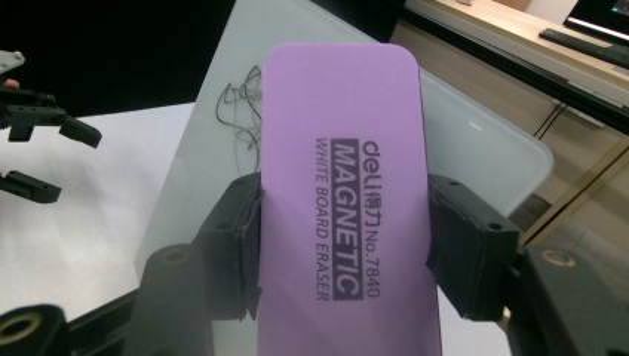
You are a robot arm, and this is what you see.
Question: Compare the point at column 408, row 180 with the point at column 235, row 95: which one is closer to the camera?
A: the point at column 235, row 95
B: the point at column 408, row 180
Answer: B

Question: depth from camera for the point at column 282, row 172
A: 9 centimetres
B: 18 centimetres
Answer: A

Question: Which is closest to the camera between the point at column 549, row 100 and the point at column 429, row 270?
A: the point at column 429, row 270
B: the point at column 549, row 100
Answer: A

